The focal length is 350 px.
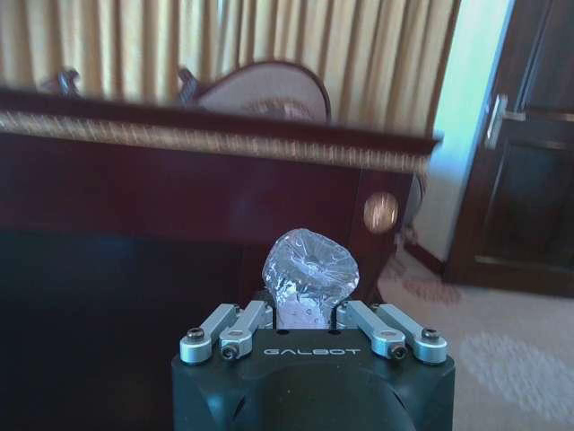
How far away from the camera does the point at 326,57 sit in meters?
2.414

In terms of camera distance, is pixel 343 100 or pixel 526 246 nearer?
pixel 526 246

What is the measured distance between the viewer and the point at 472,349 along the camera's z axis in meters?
1.362

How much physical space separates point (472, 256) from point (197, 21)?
7.033 ft

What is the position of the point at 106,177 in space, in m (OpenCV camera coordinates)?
(-0.203, -0.047, 0.401)

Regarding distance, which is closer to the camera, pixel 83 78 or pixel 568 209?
pixel 568 209

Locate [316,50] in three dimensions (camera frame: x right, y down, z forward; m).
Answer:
(0.226, -1.144, 2.384)

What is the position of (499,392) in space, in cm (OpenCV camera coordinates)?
(71.5, 57.9, 114.9)

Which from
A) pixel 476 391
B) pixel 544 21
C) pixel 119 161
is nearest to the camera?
pixel 119 161

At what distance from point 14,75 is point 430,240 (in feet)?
9.047

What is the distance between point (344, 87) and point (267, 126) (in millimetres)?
2273

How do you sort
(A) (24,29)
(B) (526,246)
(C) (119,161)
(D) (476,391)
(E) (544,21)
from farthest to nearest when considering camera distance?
(A) (24,29)
(B) (526,246)
(E) (544,21)
(D) (476,391)
(C) (119,161)

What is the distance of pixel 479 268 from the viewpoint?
187.7cm

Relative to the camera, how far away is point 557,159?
169.1 cm

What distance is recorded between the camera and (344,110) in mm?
2519

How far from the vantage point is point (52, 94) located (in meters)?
0.365

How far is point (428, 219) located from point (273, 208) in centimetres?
196.6

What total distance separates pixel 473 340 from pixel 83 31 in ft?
8.854

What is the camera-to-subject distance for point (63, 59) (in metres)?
2.197

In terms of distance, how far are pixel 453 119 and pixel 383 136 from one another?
6.117ft

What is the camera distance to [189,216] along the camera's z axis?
461 millimetres

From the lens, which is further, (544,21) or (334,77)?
(334,77)

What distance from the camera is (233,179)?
415 millimetres
